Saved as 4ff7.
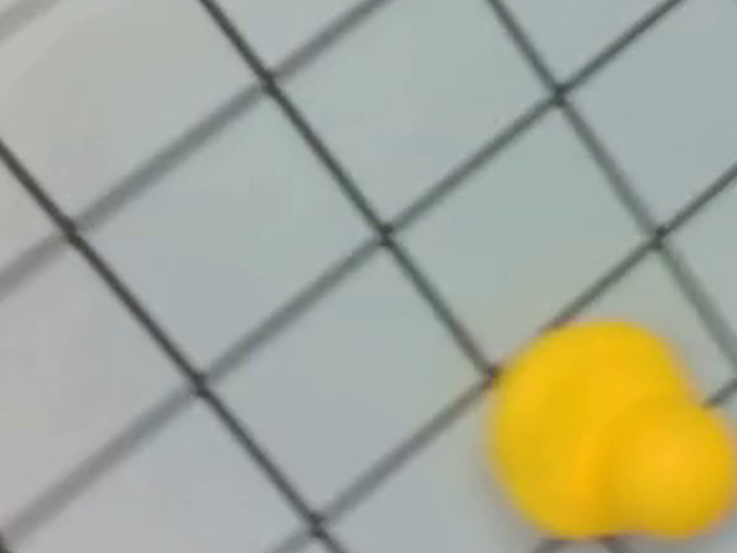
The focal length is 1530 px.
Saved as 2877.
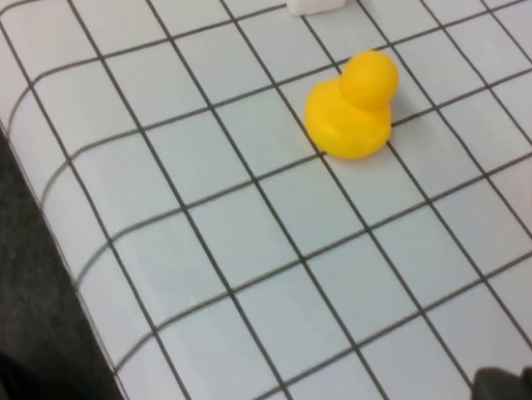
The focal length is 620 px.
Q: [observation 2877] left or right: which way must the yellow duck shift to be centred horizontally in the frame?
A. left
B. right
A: A.
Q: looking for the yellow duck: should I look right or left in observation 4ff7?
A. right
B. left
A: A.
